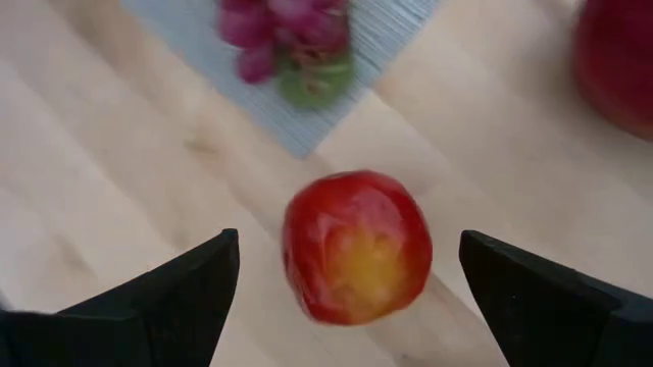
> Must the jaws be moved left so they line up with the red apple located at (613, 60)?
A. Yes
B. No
B. No
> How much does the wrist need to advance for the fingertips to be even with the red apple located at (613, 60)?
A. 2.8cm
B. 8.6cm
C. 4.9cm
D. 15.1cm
A. 2.8cm
